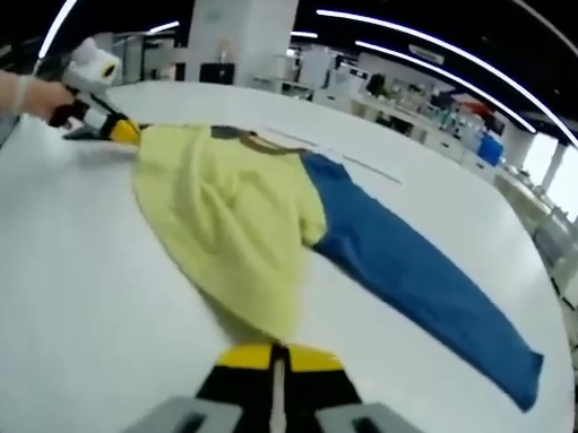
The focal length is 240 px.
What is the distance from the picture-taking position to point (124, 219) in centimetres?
18.0

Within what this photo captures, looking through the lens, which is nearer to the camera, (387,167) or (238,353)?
(238,353)

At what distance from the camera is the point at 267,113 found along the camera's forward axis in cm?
61.0

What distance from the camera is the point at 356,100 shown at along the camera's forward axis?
2.143 meters

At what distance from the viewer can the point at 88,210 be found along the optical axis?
176mm

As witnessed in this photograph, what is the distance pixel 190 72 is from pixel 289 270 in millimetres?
3410

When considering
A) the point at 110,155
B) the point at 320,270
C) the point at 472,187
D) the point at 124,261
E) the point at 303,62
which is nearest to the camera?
the point at 124,261

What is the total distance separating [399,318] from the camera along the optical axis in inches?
6.36

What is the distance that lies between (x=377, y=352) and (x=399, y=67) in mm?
6548

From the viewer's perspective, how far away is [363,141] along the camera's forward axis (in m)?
0.563

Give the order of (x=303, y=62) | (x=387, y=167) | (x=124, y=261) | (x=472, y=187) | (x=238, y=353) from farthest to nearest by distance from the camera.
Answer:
(x=303, y=62), (x=472, y=187), (x=387, y=167), (x=124, y=261), (x=238, y=353)

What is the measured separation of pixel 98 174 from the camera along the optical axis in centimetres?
23.1

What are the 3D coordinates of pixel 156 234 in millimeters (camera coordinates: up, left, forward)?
(-14, 111, 179)

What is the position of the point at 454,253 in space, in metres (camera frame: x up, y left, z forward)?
(-0.044, -0.215, 0.252)

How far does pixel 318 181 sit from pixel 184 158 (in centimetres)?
17.0

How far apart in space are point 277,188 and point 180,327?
0.555ft

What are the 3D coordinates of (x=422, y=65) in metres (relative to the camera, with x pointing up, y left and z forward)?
(3.798, -3.339, 4.340)

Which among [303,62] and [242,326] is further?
[303,62]

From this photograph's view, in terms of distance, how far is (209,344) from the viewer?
11.6 cm

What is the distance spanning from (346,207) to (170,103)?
0.649 meters

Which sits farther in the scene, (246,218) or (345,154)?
(345,154)

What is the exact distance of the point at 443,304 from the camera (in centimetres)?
17.7

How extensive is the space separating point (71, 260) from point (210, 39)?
324.0cm
